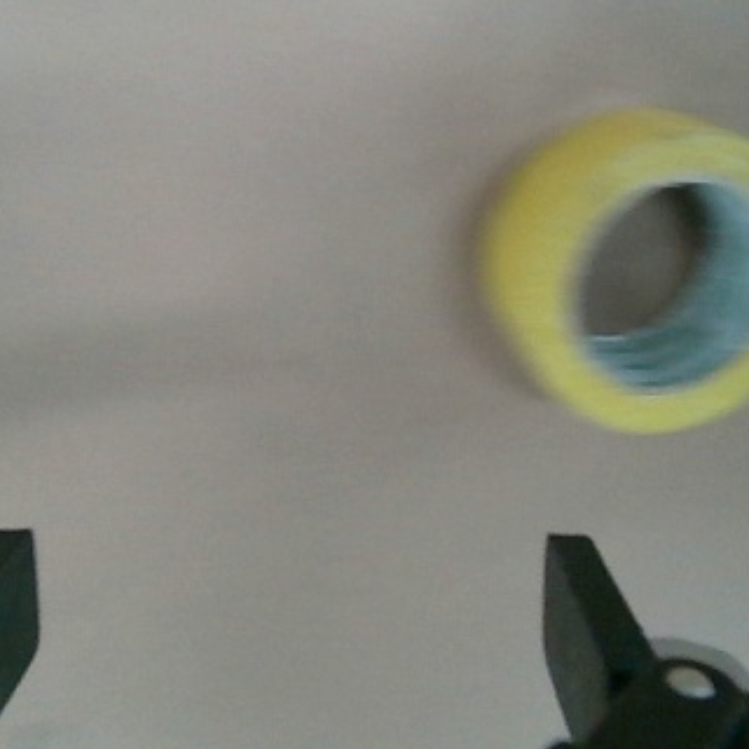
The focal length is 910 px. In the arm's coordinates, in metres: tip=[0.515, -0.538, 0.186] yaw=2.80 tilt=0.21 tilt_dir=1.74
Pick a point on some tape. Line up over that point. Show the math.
Tape: pixel (731, 331)
Where the gripper would land: (267, 284)
Offset right in the image ≈ 0.173 m
Offset up in the image ≈ -0.020 m
Image right, in the arm's axes = (cos(yaw), sin(yaw)) = (cos(2.80), sin(2.80)) = (-0.942, 0.335)
Image up, in the arm's axes = (-sin(yaw), cos(yaw)) = (-0.335, -0.942)
Move = offset right × image right + offset up × image up = 0.173 × (-0.942, 0.335) + (-0.020) × (-0.335, -0.942) = (-0.156, 0.077) m
New position = tip + move = (0.515, -0.538) + (-0.156, 0.077) = (0.359, -0.461) m
Distance to move = √((-0.156)² + 0.077²) = 0.174 m
Lined up to begin with (within 0.02 m)? 0.174 ≥ 0.02, so no
